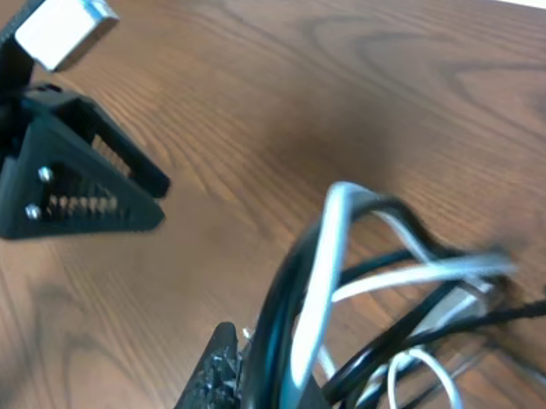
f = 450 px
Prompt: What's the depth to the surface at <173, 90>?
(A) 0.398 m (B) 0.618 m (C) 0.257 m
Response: B

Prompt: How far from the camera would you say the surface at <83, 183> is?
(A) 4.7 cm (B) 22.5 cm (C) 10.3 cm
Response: B

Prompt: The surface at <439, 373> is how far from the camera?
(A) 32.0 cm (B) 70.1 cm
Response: A

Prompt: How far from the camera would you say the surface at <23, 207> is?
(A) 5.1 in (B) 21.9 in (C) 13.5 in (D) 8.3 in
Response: D

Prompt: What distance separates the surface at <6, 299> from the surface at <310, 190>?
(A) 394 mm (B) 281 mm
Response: A

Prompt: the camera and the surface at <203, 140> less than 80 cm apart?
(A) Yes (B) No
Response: A

